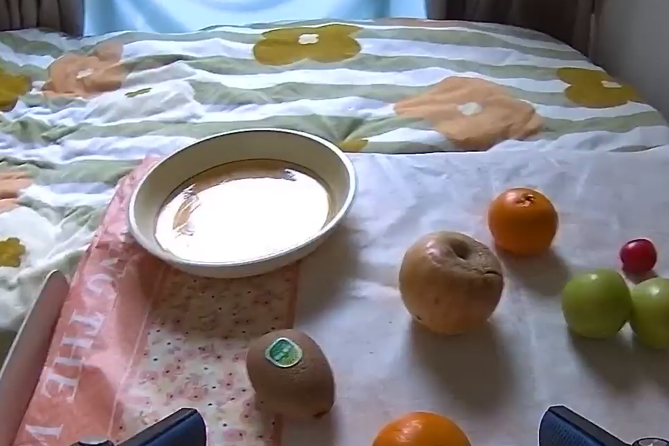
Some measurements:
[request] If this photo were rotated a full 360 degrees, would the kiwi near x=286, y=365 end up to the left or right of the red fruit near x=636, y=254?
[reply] left
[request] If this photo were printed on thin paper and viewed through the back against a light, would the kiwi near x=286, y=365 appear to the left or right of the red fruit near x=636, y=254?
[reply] right
